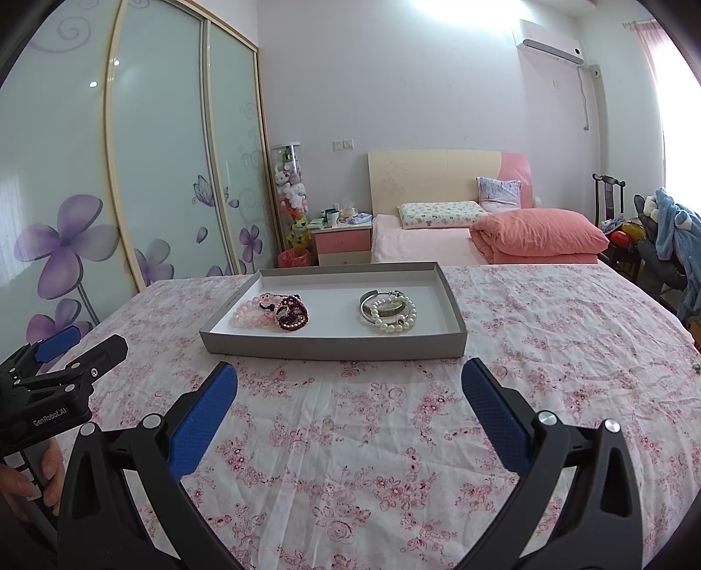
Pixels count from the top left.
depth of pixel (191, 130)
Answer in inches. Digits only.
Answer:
46.0
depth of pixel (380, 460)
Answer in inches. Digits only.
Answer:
7.1
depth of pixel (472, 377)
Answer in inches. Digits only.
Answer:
3.8
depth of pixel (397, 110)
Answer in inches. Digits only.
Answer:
75.3
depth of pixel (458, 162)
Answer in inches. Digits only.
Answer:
77.8
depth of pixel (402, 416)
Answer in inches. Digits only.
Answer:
8.6
